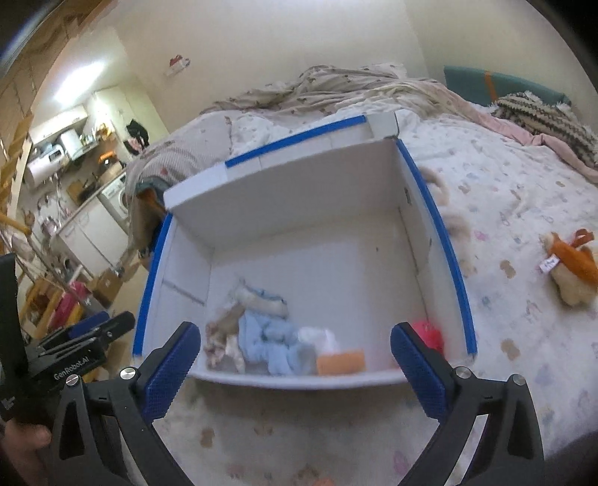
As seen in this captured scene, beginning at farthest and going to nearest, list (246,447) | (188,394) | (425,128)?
1. (425,128)
2. (188,394)
3. (246,447)

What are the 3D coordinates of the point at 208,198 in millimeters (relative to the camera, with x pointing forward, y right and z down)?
(297, -124, -86)

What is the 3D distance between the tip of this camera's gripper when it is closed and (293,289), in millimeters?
181

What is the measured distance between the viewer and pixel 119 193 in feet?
7.117

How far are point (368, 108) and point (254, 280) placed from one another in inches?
34.50

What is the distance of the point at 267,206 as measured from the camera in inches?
12.40

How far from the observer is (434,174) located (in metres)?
0.329

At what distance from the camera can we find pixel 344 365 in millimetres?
213

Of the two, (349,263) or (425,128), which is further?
(425,128)

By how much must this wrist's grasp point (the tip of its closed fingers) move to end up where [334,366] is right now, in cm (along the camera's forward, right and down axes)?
(8.6, 3.7, 7.3)

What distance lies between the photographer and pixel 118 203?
2157 mm

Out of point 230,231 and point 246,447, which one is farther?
point 230,231

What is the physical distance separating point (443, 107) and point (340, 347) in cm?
104.9

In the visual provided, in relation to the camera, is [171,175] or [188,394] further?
[171,175]

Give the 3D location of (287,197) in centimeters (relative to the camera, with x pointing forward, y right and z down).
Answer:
(30.1, -1.3, -8.3)

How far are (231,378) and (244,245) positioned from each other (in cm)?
25.5

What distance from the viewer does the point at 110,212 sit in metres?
2.043

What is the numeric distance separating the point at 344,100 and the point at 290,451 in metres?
1.397

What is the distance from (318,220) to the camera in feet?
1.114

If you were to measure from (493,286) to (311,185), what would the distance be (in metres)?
0.275

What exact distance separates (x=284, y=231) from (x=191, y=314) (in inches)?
7.76

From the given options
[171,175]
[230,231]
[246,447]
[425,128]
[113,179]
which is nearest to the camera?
[246,447]

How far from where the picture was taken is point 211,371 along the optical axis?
0.282m

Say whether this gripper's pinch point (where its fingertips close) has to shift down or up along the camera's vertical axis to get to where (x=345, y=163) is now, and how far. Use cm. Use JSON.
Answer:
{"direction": "up", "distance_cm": 14.9}

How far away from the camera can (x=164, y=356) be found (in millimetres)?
74

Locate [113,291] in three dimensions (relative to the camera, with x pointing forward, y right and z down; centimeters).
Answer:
(163.2, -172.7, 29.9)

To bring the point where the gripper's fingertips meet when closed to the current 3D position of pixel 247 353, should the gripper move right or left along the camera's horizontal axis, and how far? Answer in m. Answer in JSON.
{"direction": "left", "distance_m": 0.060}
